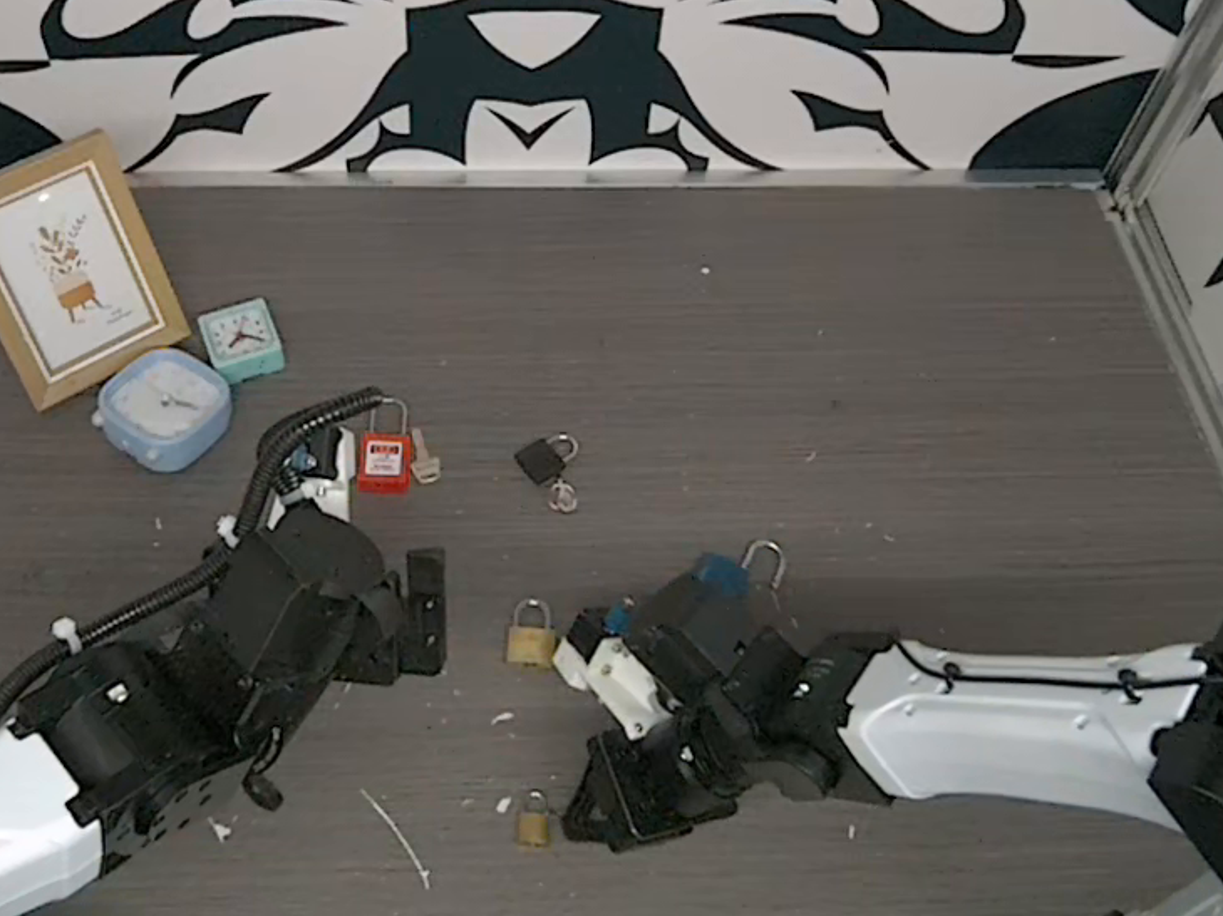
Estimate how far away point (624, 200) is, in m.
1.271
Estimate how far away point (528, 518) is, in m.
1.015
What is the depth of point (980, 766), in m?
0.583
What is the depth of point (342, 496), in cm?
69.8
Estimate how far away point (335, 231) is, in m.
1.264
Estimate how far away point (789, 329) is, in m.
1.128
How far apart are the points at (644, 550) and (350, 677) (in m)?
0.350
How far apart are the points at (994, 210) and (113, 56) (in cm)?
86.8
